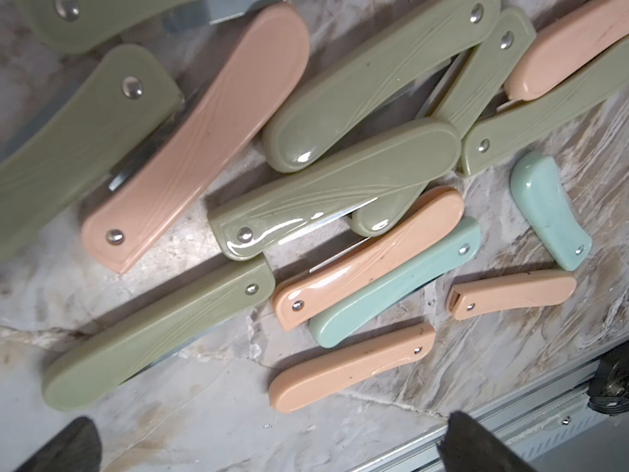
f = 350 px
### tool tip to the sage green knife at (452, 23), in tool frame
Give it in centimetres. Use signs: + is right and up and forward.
(+6.3, +9.4, +7.8)

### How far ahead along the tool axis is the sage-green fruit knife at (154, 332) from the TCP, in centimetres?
4.2

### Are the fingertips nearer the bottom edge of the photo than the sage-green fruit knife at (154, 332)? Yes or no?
Yes.

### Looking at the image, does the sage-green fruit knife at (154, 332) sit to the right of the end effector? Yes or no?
No.

